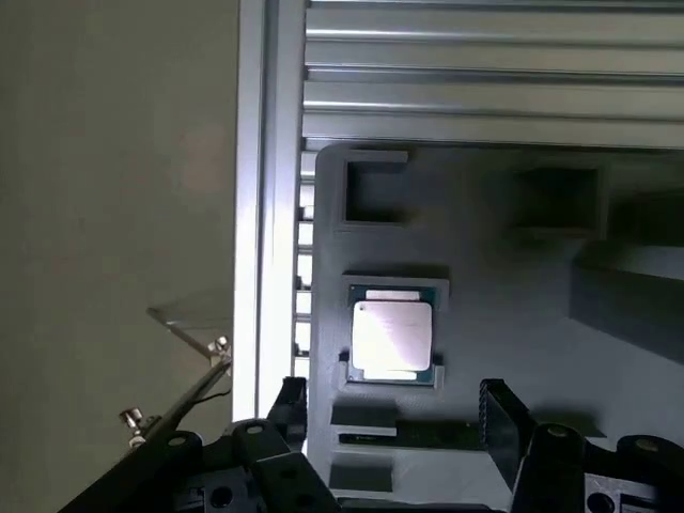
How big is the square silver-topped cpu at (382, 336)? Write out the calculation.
Physical size ≈ 4.1 cm
Edge pixels: (353, 336), (431, 336)
Apparent size = 431 - 353 = 78 px
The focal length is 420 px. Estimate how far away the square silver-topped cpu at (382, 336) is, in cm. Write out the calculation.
Depth = focal length × physical size / apparent size = 420 × 4.1 / 78 = 22.1 cm
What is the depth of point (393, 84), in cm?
23.1
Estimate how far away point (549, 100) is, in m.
0.229
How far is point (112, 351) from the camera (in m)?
1.110
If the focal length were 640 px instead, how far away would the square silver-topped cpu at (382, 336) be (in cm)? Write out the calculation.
Depth = focal length × physical size / apparent size = 640 × 4.1 / 78 = 33.6 cm
